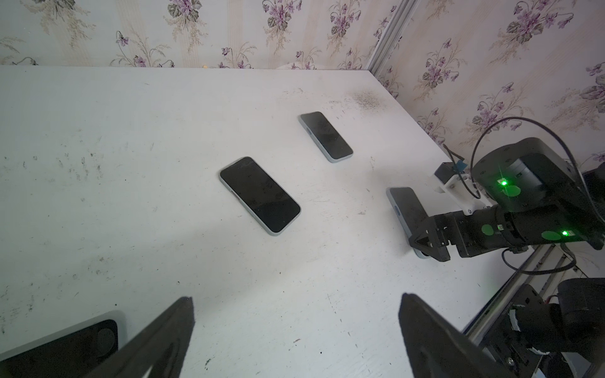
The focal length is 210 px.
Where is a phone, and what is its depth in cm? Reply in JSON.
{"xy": [265, 200], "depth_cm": 36.9}
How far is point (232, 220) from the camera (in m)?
0.345
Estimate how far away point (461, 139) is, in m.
0.675
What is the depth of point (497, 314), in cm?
38.5
